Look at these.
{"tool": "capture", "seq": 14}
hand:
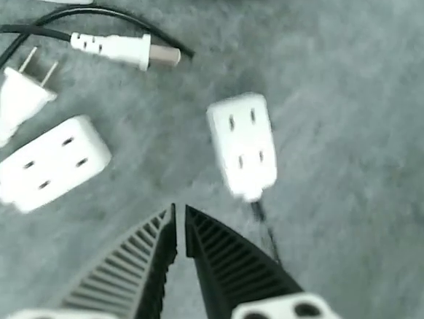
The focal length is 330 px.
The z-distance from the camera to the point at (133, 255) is 4 inches.
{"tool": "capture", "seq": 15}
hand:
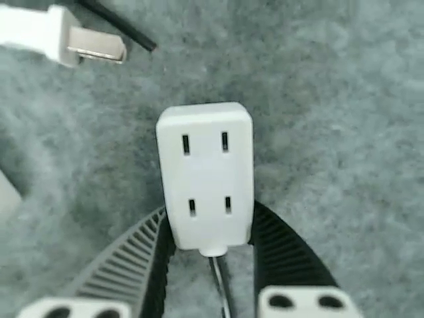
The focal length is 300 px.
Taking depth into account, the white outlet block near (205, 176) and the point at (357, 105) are 3 inches apart.
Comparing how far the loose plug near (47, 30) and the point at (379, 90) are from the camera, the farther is the point at (379, 90).
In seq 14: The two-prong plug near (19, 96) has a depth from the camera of 6 inches.
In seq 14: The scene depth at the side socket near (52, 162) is 6 inches.
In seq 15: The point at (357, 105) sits 5 inches from the camera.
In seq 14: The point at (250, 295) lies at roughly 3 inches from the camera.
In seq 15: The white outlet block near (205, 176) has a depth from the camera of 4 inches.
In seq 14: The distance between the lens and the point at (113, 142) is 7 inches.
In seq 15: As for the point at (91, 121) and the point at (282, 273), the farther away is the point at (91, 121).
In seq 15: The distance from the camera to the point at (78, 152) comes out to 5 inches.
